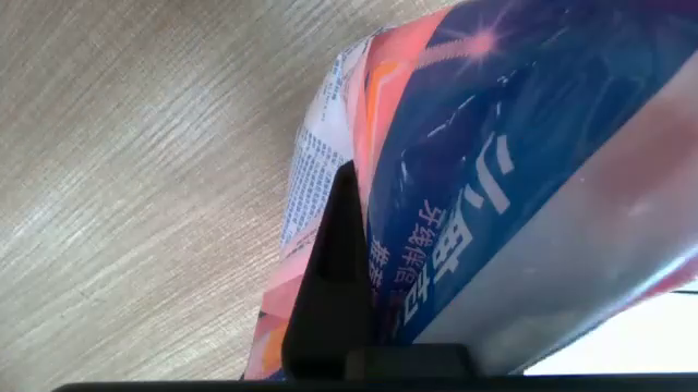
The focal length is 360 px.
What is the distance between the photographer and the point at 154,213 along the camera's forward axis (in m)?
0.218

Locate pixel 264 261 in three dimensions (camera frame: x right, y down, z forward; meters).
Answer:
(-0.052, 0.043, 0.225)

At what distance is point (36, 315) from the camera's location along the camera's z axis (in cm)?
25.2

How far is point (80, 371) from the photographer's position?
0.268 m

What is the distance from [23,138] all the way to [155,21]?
0.110 m

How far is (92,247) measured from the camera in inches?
9.02

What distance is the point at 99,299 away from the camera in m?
0.243

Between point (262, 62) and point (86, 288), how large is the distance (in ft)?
0.643

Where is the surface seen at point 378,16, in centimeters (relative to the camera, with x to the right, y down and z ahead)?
(1.6, -8.8, 17.5)

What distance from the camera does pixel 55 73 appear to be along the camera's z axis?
0.633ft

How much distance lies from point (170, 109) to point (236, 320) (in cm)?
14.3

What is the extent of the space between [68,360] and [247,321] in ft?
0.485

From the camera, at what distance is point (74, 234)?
22.7cm

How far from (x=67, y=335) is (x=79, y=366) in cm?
2.9

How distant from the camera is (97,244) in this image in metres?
0.228

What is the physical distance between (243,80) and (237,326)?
6.39 inches

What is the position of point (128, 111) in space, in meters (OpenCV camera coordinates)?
(-0.122, -0.046, 0.198)

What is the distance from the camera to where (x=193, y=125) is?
0.199 metres

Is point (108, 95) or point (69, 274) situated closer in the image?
point (108, 95)
